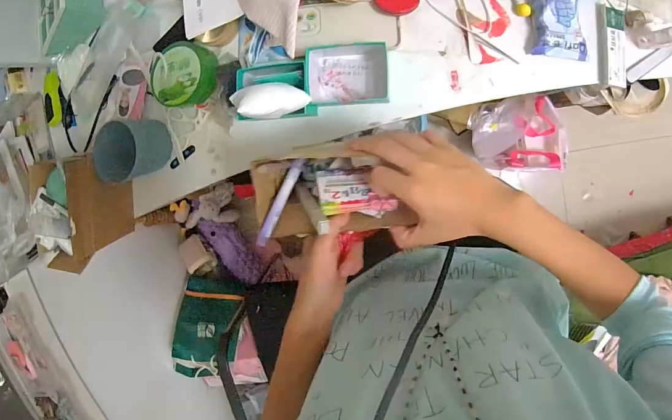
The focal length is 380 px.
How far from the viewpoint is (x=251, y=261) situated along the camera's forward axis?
124.0 centimetres

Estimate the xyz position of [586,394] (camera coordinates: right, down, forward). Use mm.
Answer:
(153, 110, 174)

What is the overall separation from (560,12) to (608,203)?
94.0cm

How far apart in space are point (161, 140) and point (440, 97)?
1.444ft

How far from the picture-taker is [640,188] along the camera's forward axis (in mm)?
1005

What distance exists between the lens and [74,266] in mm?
489

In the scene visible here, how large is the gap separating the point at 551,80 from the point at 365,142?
329mm

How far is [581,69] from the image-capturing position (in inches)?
17.24

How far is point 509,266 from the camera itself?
38.8 cm

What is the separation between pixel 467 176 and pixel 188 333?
0.999 meters

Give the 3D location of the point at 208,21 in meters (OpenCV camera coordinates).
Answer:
(-0.183, -0.265, 0.459)

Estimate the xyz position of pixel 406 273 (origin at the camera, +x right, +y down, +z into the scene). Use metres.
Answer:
(0.080, 0.071, 0.419)

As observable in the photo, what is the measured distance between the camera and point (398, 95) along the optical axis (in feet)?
1.682

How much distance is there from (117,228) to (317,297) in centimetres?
44.1

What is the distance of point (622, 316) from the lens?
24.6cm

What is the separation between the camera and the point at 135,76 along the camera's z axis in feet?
1.818

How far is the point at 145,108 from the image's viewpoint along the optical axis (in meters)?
0.567
